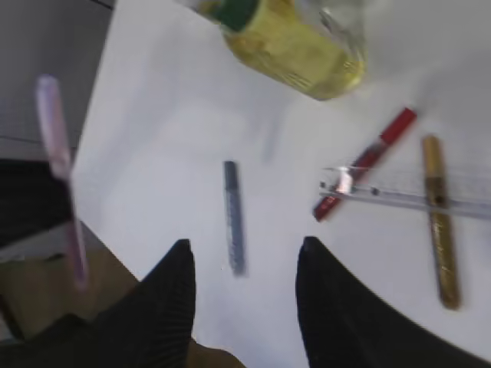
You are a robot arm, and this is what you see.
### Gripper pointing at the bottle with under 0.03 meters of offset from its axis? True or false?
False

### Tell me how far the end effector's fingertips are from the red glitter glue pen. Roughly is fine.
About 0.24 meters straight-line.

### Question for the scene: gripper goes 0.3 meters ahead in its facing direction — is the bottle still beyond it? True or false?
False

